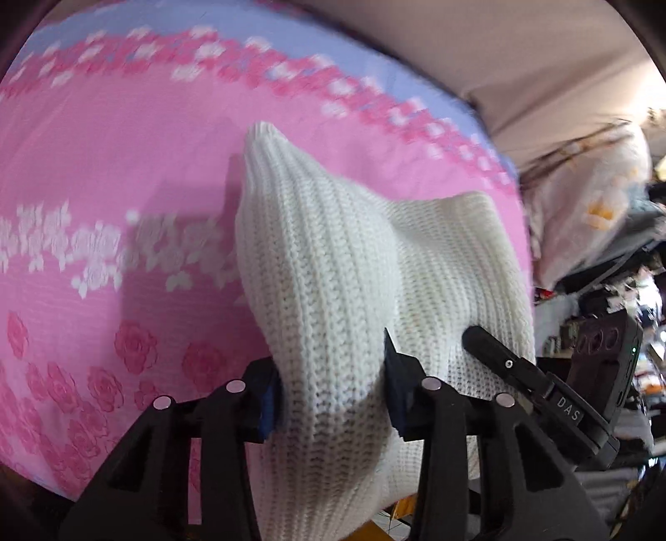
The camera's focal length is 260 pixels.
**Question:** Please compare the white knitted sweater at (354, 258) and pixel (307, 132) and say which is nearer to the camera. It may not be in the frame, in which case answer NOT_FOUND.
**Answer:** white knitted sweater at (354, 258)

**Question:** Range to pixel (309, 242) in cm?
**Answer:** 9.9

